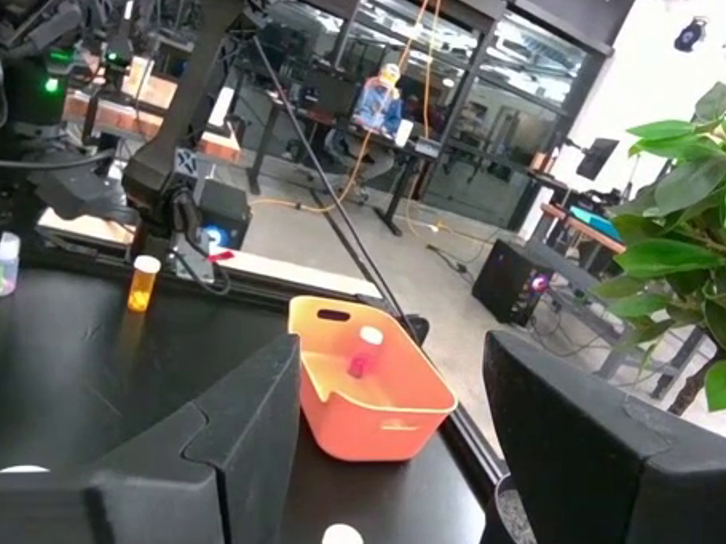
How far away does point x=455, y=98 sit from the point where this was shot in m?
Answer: Approximately 4.71 m
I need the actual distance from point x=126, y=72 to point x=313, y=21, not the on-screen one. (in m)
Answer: Approximately 3.02 m
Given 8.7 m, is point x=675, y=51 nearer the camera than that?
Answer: Yes
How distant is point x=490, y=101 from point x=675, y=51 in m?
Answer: Approximately 1.66 m
